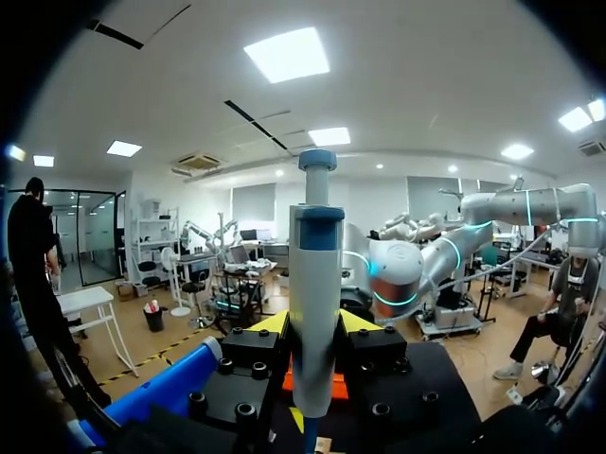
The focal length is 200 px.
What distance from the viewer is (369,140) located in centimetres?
299.2

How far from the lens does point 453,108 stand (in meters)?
1.586

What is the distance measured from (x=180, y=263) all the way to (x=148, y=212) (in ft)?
6.897

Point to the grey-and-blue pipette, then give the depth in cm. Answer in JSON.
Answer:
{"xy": [314, 285], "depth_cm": 8.4}

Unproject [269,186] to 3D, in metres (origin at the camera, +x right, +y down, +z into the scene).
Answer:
(-1.245, -1.461, 5.678)

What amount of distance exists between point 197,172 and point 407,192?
538.1 centimetres

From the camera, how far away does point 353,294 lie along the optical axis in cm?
28.0

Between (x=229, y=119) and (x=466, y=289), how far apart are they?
3785 mm

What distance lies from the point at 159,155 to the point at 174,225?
2.003 metres

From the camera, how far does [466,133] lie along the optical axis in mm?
2074

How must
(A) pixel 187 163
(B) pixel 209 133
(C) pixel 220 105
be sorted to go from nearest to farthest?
(C) pixel 220 105, (B) pixel 209 133, (A) pixel 187 163

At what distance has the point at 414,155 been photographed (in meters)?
3.207

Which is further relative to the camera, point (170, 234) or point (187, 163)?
point (170, 234)

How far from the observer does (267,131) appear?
264.2 cm

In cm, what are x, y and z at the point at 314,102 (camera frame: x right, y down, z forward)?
(3.3, -154.5, 194.3)

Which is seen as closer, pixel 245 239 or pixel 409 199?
pixel 409 199

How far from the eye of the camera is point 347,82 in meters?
1.539

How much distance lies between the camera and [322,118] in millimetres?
2331
